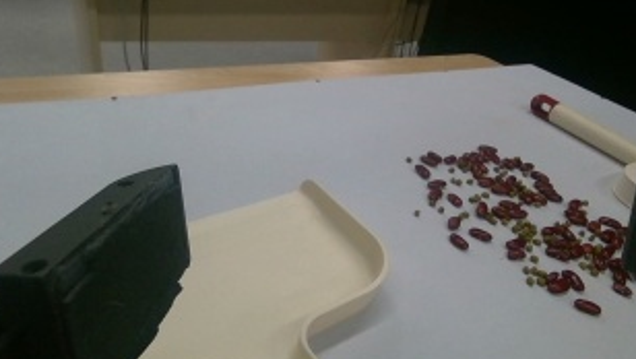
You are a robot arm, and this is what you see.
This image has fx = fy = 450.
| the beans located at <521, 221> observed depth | 31.2 centimetres |
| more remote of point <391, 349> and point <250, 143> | Point <250, 143> |
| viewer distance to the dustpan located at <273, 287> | 23.2 centimetres |
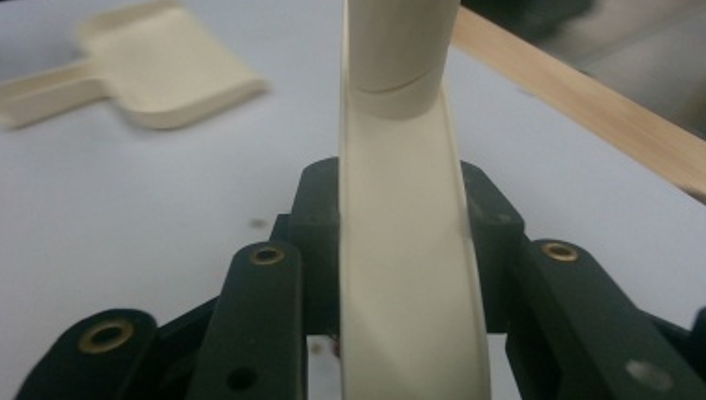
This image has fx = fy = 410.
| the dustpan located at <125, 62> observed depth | 34.8 centimetres |
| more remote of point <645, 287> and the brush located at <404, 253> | Point <645, 287> |
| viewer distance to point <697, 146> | 32.8 centimetres |
